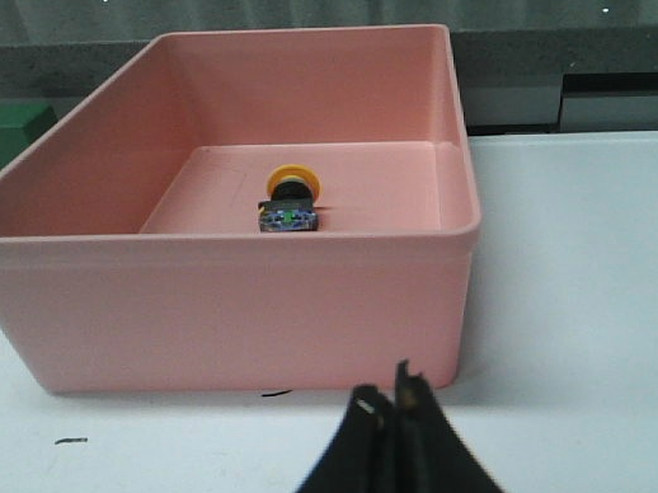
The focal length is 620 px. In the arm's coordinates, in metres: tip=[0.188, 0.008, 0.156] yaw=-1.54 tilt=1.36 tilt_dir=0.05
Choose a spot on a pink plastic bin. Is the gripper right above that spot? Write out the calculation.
Pink plastic bin: pixel (231, 313)
Going straight down, the gripper lands: below the picture
Gap right in the picture ≈ -0.079 m
Gap up in the picture ≈ 0.146 m
Picture right, in the arm's axes = (cos(yaw), sin(yaw)) = (cos(-1.54), sin(-1.54)) = (0.031, -1.000)
Picture up, in the arm's axes = (-sin(yaw), cos(yaw)) = (1.000, 0.031)
Move = gap right × picture right + gap up × picture up = -0.079 × (0.031, -1.000) + 0.146 × (1.000, 0.031) = (0.144, 0.084) m
New position = tip + move = (0.188, 0.008) + (0.144, 0.084) = (0.332, 0.092) m
Length of the move = √(0.144² + 0.084²) = 0.167 m
Lined up (within 0.02 m)? 0.167 ≥ 0.02, so no
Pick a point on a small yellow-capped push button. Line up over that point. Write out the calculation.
Small yellow-capped push button: pixel (290, 200)
Going straight down, the gripper lands: below the picture
Gap right in the picture ≈ -0.075 m
Gap up in the picture ≈ 0.301 m
Picture right, in the arm's axes = (cos(yaw), sin(yaw)) = (cos(-1.54), sin(-1.54)) = (0.031, -1.000)
Picture up, in the arm's axes = (-sin(yaw), cos(yaw)) = (1.000, 0.031)
Move = gap right × picture right + gap up × picture up = -0.075 × (0.031, -1.000) + 0.301 × (1.000, 0.031) = (0.299, 0.084) m
New position = tip + move = (0.188, 0.008) + (0.299, 0.084) = (0.487, 0.092) m
Length of the move = √(0.299² + 0.084²) = 0.311 m
Lined up before the move (within 0.02 m)? 0.311 ≥ 0.02, so no
